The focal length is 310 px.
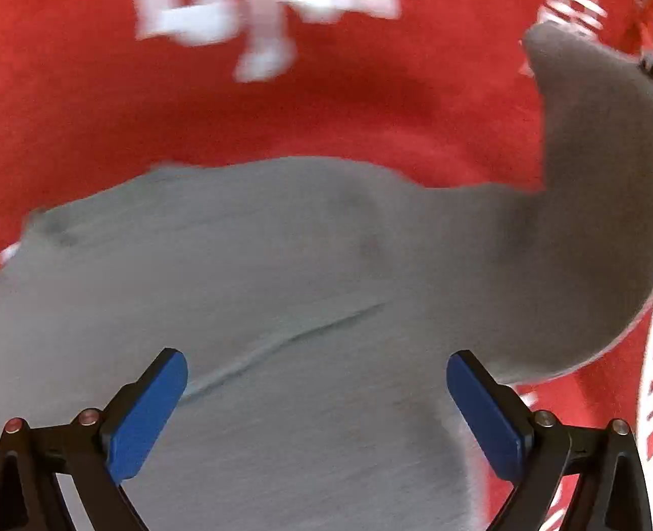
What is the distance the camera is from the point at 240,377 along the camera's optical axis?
18.1cm

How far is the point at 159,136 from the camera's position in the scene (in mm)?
211

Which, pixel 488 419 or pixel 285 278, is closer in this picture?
pixel 488 419

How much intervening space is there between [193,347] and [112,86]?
0.202 meters

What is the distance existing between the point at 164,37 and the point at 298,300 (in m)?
0.212

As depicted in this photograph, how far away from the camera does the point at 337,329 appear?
0.195m

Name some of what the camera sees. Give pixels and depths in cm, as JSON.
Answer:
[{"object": "grey sock", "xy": [287, 280], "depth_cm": 20.9}, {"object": "red cloth", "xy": [110, 108], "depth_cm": 17.4}]

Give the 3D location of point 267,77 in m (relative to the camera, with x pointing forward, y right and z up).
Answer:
(0.204, -0.043, 0.144)

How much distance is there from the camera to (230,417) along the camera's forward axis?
170 millimetres

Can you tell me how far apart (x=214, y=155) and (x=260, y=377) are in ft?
0.614

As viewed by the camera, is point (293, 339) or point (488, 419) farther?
point (293, 339)

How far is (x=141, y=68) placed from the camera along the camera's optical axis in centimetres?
16.4

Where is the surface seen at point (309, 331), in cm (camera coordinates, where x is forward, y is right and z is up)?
(19.3, -1.1, -4.2)

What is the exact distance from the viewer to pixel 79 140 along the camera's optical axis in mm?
177

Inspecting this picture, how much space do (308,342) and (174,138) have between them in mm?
192

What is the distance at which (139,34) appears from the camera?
5.75 inches

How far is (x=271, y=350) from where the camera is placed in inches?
7.40

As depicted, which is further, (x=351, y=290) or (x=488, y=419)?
(x=351, y=290)
